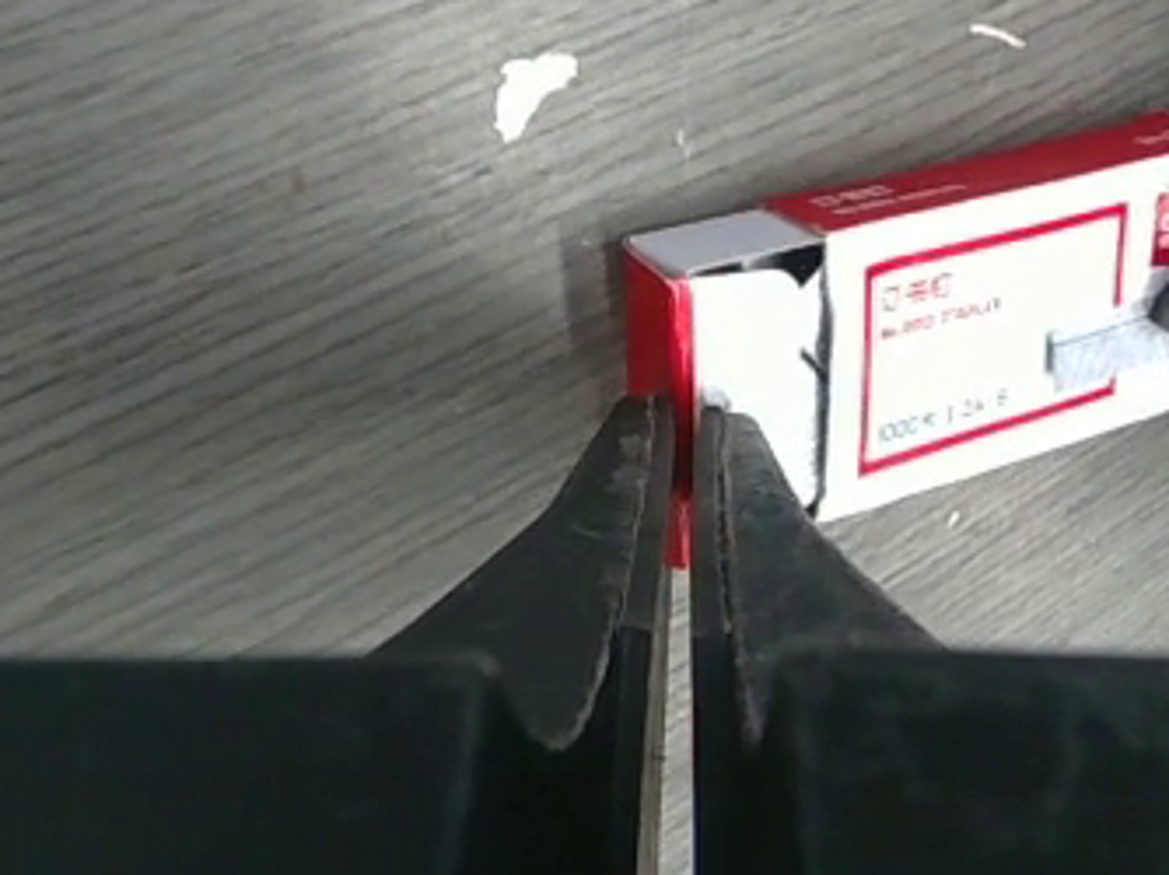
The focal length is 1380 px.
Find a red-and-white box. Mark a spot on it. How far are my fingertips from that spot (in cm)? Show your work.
Where the fingertips would meet: pixel (669, 430), depth ≈ 14.9 cm
Red-and-white box: pixel (918, 330), depth ≈ 16.1 cm
Ahead = object depth - fingertip depth = 16.1 - 14.9 = 1.2 cm
Right of the fingertips ≈ 2.9 cm
Down from the fingertips ≈ -1.0 cm
Straight-line distance = √(ahead² + right² + down²) = √(1.2² + 2.9² + (-1.0)²) = 3.3 cm
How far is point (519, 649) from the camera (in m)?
0.081
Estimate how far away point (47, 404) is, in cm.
12.4
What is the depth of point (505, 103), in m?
0.139
